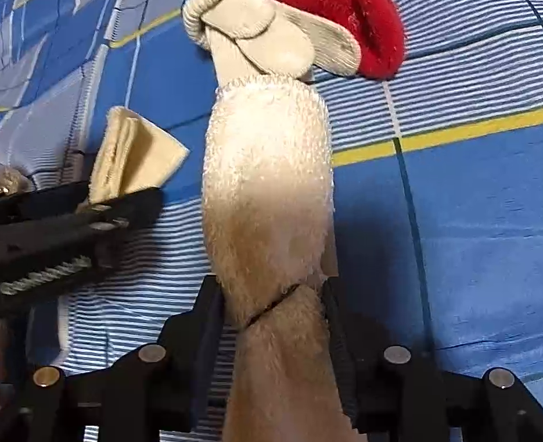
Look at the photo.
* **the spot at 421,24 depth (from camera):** 15.3 centimetres
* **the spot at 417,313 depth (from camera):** 12.5 centimetres
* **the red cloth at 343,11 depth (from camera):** 14.9 centimetres
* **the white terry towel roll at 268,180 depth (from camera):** 11.6 centimetres
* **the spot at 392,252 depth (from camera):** 13.7 centimetres
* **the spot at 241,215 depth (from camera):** 11.3 centimetres
